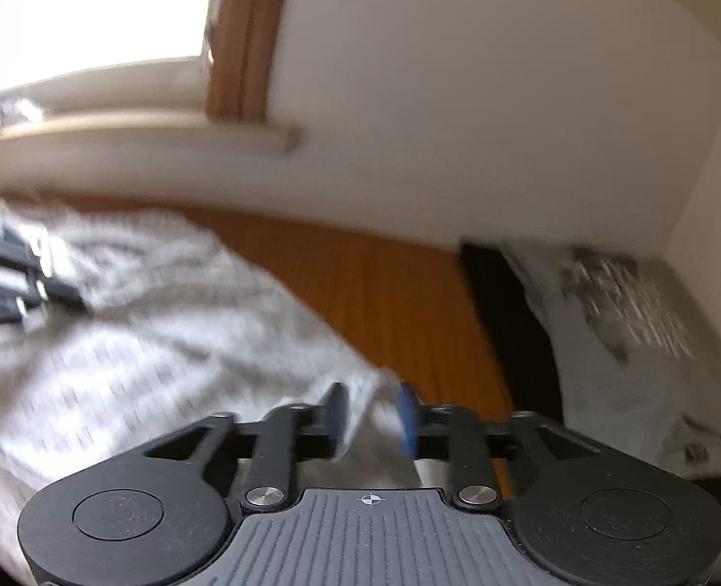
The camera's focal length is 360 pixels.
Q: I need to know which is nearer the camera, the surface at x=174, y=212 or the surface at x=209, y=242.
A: the surface at x=209, y=242
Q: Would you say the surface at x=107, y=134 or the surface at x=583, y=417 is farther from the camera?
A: the surface at x=107, y=134
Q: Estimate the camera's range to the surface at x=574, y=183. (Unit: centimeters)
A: roughly 34.0 cm
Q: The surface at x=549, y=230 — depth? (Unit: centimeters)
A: roughly 37.6 cm
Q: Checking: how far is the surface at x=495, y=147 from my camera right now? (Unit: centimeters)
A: roughly 33.6 cm
